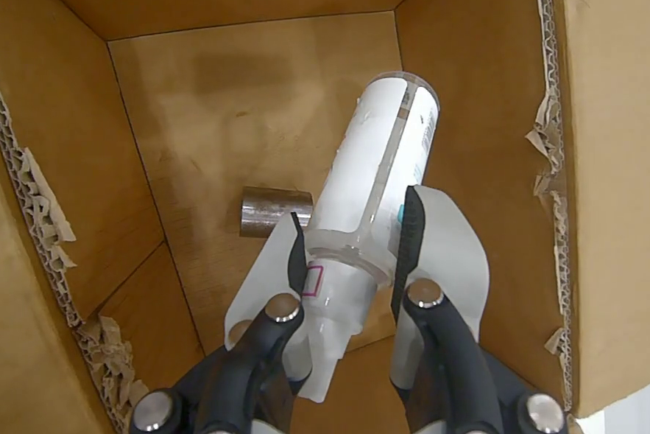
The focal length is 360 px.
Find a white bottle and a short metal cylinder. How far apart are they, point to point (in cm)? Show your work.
White bottle: at (354, 228), depth ≈ 11.5 cm
Short metal cylinder: at (262, 206), depth ≈ 25.3 cm
Offset in the image plane ≈ 6.8 cm
Depth offset = 25.3 − 11.5 = 13.8 cm
Distance = √(offset in the image plane² + depth offset²) = √(6.8² + 13.8²) = 15.4 cm
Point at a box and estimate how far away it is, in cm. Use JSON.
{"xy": [157, 14], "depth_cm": 21.3}
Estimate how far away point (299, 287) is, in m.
0.106
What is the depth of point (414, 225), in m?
0.105
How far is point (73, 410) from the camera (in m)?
0.123
